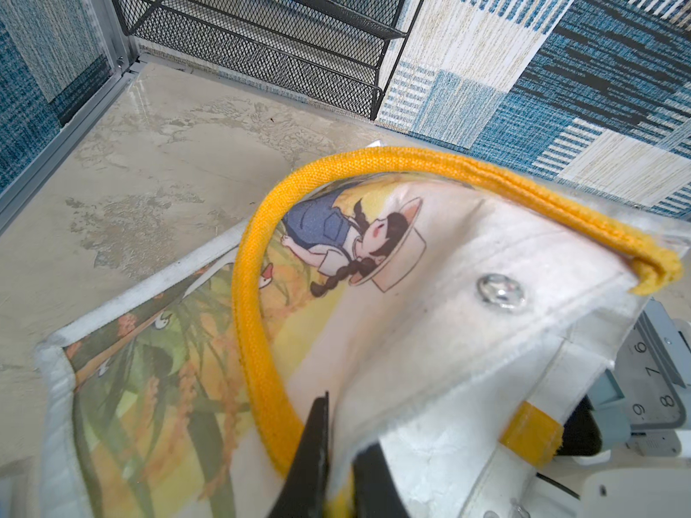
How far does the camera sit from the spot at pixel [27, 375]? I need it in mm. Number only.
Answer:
236
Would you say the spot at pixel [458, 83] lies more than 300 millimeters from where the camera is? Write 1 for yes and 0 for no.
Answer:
1
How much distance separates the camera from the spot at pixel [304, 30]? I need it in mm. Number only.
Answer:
435
